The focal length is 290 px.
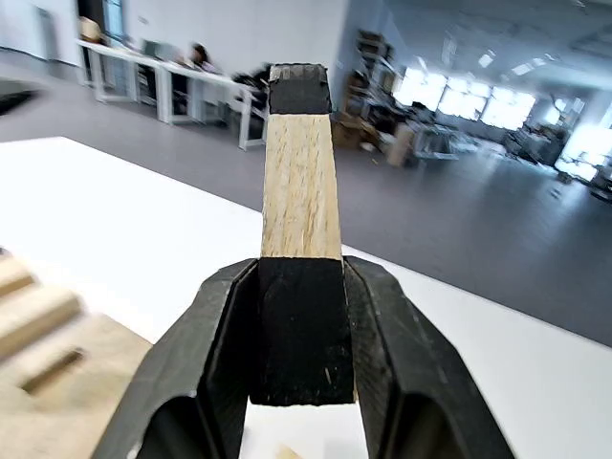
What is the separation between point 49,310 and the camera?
23.1cm

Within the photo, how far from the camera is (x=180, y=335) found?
2.43 inches

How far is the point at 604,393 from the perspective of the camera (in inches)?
12.50

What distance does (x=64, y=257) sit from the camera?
12.48 inches

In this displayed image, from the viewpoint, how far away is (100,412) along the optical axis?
6.84 inches

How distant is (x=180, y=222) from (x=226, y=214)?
77mm

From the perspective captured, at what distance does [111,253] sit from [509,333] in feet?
1.645

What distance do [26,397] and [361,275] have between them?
219 mm

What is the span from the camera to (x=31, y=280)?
263 millimetres

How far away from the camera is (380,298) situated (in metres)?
0.070

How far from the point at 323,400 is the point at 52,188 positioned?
0.542 m

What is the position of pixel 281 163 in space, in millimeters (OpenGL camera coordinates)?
(-9, 34, -118)

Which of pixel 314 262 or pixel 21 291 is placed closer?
pixel 314 262

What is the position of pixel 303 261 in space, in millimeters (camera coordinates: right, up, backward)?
(0, -5, -95)

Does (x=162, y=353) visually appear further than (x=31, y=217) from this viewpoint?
No

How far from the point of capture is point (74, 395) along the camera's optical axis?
7.02 inches

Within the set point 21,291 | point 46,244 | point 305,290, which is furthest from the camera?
point 46,244

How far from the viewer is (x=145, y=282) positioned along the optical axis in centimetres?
31.1

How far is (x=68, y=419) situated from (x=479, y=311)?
0.446 meters

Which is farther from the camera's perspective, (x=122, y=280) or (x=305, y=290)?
(x=122, y=280)

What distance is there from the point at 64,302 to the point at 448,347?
29.2 cm

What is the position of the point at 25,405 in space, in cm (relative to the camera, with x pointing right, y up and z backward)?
(-16.3, -9.3, -16.6)

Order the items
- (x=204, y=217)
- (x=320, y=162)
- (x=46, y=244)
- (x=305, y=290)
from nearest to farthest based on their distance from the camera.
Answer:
(x=305, y=290) → (x=320, y=162) → (x=46, y=244) → (x=204, y=217)
